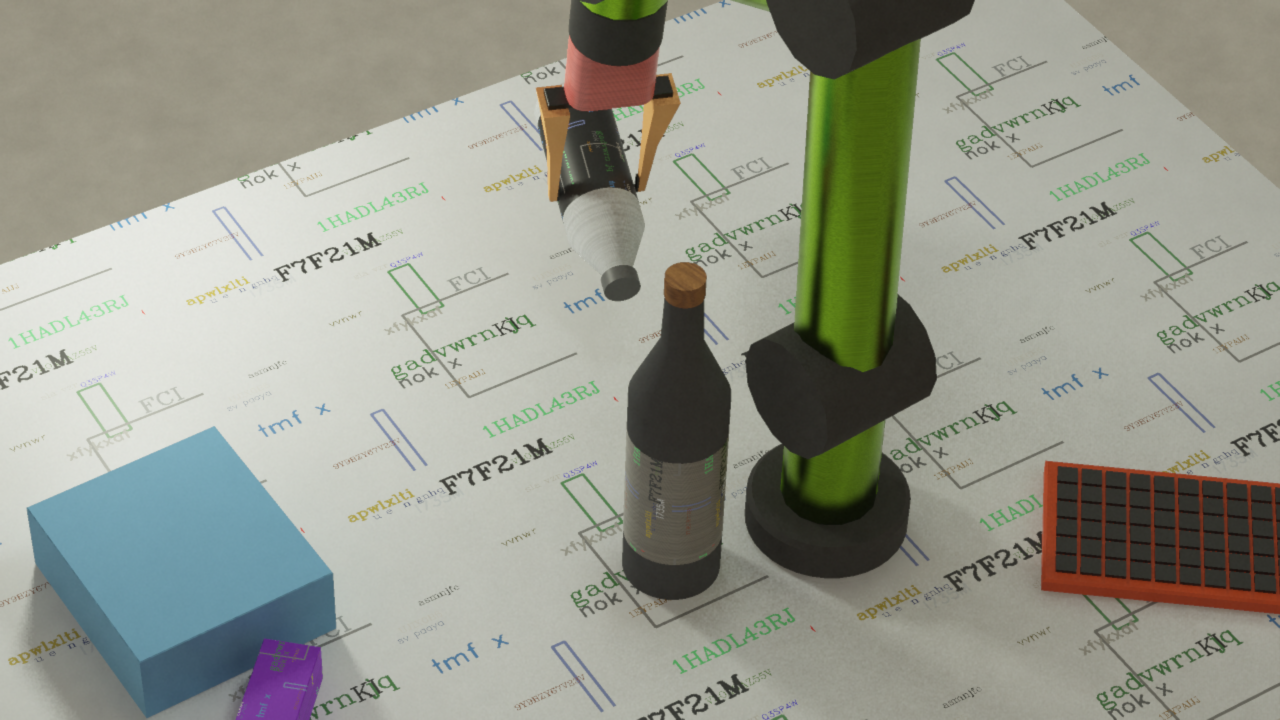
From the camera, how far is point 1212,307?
2646 mm

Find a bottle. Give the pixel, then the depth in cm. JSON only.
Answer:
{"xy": [676, 451], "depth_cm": 228.1}

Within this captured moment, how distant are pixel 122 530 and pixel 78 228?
144.7 centimetres

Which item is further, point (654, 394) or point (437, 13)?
point (437, 13)

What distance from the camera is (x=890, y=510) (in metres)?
2.420

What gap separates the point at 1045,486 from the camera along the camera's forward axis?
2.474 m

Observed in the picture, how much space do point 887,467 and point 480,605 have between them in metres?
0.338

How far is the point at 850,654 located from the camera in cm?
236.1

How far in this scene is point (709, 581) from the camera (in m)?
2.400

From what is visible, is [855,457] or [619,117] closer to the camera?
[855,457]

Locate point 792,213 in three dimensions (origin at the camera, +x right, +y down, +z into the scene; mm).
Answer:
(132, -127, 2718)

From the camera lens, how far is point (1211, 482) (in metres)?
2.476

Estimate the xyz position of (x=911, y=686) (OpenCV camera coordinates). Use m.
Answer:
(0.202, 0.243, 2.340)

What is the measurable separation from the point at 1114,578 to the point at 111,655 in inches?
29.92

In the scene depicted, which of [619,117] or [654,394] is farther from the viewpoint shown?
[619,117]

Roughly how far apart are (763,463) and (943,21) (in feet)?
1.578

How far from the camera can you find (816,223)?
2.213m

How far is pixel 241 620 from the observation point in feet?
7.519
